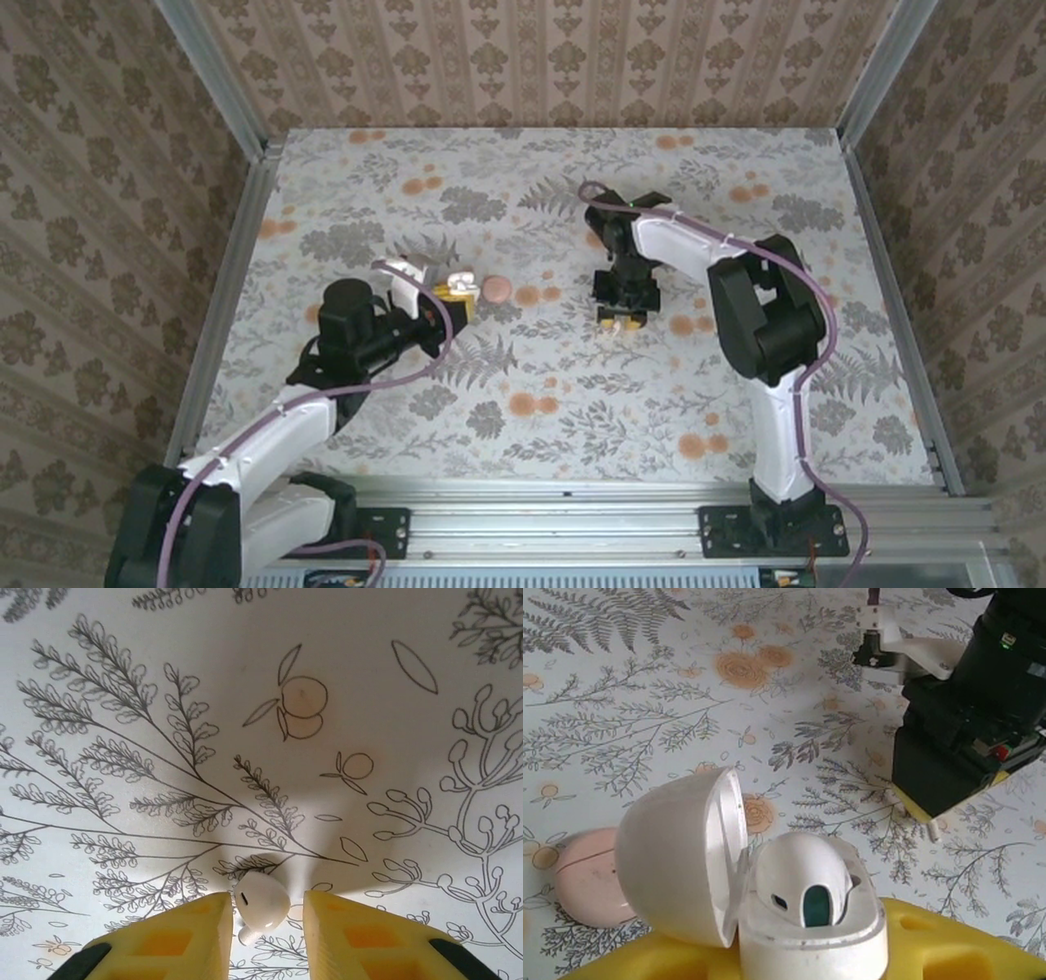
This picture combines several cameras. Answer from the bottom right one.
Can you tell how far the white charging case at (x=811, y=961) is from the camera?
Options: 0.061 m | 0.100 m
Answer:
0.061 m
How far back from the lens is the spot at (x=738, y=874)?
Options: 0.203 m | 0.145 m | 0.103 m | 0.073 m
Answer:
0.073 m
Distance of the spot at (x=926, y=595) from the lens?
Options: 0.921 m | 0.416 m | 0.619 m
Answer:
0.619 m
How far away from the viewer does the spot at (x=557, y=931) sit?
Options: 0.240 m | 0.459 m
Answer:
0.240 m
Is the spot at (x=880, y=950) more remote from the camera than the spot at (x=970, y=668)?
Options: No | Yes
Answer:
No
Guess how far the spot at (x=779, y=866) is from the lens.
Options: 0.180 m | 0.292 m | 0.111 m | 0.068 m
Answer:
0.068 m
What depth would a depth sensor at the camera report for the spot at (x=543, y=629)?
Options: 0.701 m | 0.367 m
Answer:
0.367 m
